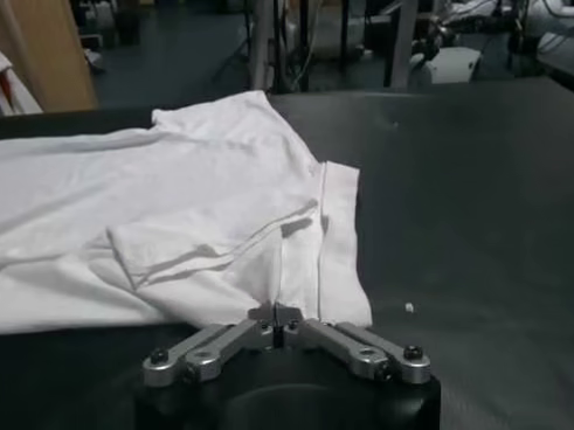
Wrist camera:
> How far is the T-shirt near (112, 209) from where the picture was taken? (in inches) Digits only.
13.9
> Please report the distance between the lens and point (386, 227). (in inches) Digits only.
12.7
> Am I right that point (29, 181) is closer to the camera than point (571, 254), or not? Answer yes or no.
No.
